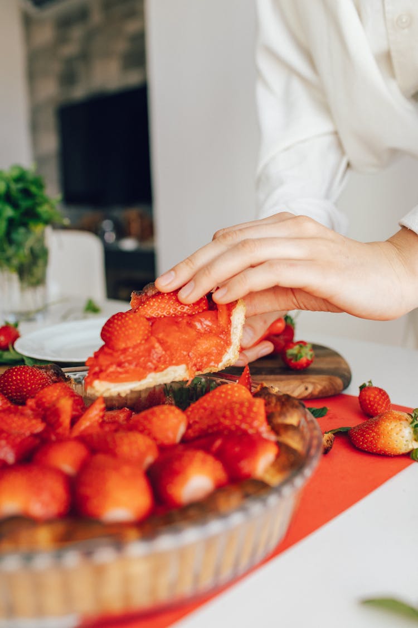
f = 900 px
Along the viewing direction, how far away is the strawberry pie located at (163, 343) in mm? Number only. 678
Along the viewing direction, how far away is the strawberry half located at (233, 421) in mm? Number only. 591
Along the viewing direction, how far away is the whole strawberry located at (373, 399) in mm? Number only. 726
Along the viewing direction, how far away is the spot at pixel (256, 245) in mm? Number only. 690
